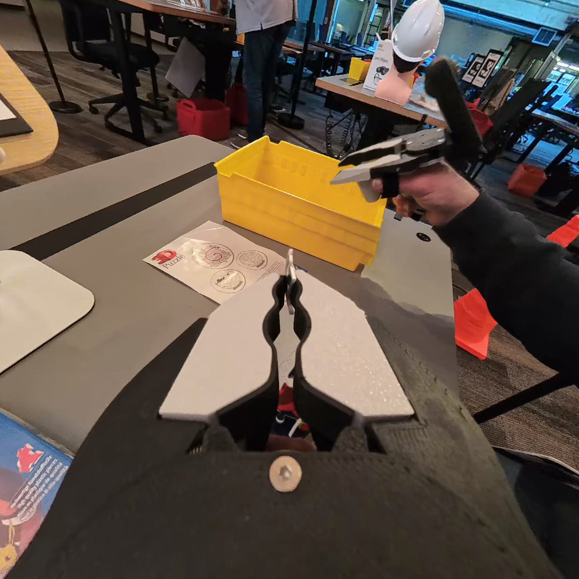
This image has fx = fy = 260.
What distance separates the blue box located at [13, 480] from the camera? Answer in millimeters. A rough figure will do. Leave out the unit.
162
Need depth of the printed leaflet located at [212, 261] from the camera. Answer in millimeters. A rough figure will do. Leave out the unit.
411
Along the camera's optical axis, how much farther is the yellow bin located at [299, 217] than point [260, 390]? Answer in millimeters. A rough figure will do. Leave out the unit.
353
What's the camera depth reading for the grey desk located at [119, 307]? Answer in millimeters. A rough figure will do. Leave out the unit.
320
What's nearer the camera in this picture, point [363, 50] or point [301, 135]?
point [301, 135]
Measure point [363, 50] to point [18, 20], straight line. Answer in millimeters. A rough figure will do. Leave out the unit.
5415
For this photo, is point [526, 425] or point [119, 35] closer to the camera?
point [526, 425]
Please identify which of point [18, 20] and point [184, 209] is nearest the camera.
point [184, 209]
